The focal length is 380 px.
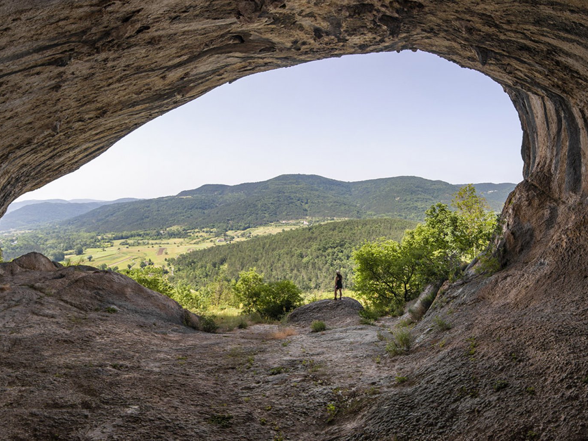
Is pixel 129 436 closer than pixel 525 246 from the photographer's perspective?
Yes

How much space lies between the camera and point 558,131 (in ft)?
46.1

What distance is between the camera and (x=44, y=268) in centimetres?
2245

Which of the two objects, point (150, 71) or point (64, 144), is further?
point (64, 144)

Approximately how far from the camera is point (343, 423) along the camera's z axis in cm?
774

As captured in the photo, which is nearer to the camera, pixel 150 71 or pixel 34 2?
pixel 34 2

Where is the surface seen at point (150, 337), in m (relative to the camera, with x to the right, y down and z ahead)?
(-5.38, 4.39, 13.89)

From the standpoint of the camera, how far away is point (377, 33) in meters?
11.2

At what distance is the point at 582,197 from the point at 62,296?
2032 cm

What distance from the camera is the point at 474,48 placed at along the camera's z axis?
1093 centimetres

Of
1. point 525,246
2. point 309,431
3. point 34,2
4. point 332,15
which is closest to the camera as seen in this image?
point 34,2

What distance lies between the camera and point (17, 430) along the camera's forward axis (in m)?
6.52

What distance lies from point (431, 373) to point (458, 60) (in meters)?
10.5

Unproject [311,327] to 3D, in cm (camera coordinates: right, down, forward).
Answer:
(83, 536, 1895)

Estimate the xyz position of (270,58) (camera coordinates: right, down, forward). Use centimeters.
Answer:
(-83, -565, 1313)

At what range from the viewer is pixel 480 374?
26.6 feet

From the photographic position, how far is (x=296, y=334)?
57.0 ft

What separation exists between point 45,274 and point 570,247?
74.8ft

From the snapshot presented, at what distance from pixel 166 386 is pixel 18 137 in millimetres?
10082

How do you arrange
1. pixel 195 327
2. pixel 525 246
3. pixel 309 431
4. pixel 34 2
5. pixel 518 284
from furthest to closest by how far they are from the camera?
pixel 195 327 → pixel 525 246 → pixel 518 284 → pixel 309 431 → pixel 34 2

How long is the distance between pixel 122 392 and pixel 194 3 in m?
9.00

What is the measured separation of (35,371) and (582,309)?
13.4 metres

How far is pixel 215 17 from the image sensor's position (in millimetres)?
9458
